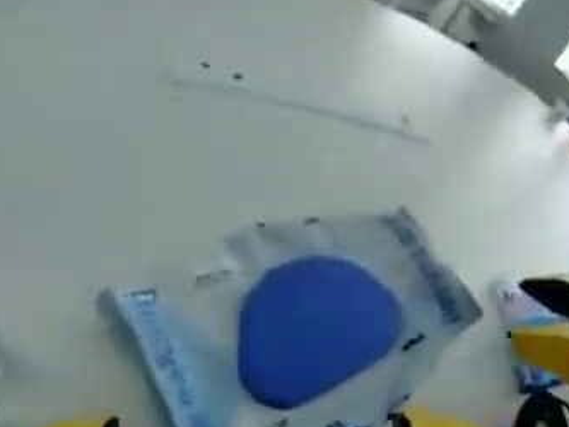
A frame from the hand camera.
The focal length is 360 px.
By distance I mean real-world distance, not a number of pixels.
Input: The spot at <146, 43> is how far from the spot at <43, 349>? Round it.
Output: around 31 centimetres
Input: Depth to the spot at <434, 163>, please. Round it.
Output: around 37 centimetres
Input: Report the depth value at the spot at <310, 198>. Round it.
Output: around 26 centimetres
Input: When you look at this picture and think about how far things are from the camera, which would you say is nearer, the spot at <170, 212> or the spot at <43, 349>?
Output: the spot at <43, 349>
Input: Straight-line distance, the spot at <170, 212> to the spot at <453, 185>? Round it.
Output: around 29 centimetres
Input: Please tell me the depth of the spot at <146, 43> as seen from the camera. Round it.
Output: around 33 centimetres
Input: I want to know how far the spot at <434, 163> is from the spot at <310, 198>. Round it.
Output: around 19 centimetres
